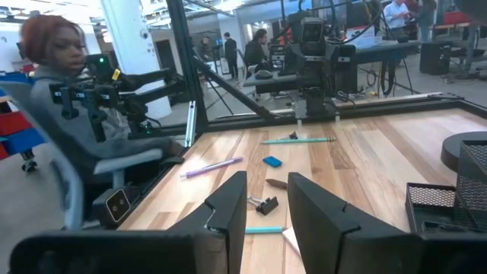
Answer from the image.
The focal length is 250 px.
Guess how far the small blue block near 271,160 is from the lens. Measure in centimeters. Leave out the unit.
53.0

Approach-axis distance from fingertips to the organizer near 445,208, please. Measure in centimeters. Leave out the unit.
17.2

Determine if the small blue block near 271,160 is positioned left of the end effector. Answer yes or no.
No

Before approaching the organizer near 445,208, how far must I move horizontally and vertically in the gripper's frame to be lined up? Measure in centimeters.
25.3 right / 14.3 down

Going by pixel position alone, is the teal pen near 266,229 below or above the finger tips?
Below

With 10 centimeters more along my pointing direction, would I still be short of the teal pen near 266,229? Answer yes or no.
Yes

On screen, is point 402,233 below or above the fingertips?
Below

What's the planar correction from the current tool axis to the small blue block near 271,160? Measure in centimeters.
4.6 right / 17.4 down

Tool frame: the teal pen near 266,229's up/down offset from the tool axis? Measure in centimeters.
18.3 down

